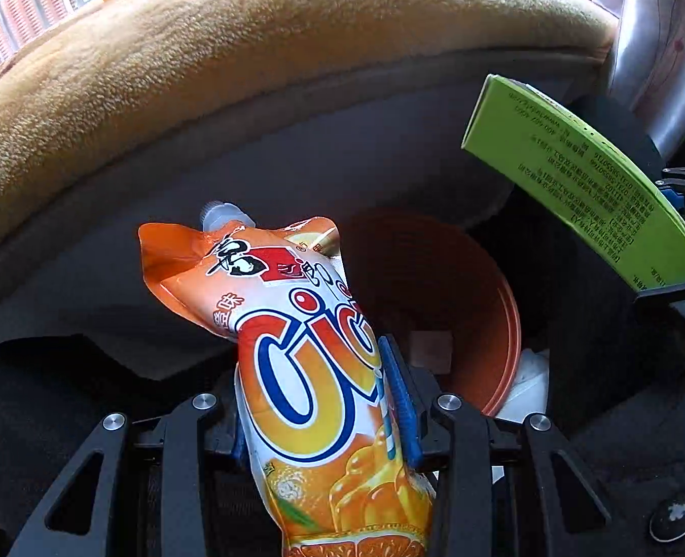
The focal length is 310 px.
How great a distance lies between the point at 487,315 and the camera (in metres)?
0.31

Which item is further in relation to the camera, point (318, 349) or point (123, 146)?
point (123, 146)

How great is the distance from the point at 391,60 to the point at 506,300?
24.1 cm

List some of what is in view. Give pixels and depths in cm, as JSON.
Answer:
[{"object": "bed", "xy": [236, 51], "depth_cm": 9.4}, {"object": "orange bin", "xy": [459, 305], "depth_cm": 36.6}, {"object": "orange drink pouch", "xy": [312, 355], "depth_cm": 7.5}]

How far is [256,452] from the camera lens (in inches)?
2.49

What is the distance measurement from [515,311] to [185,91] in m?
0.31

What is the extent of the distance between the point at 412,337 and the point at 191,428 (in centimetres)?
37.5

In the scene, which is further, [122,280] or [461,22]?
[122,280]

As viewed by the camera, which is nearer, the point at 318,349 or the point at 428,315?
the point at 318,349

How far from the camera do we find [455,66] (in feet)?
0.52

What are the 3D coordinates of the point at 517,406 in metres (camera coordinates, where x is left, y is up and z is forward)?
(-0.168, -0.122, 0.246)

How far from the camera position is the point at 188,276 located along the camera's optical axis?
8.4cm

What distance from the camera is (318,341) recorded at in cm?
7.8

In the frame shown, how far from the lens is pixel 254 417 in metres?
0.07

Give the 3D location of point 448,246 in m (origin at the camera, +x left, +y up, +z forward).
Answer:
(-0.115, 0.034, 0.323)

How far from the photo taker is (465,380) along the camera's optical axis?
34.1 centimetres

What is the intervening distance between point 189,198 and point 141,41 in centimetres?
10.5

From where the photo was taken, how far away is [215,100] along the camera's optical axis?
4.23 inches
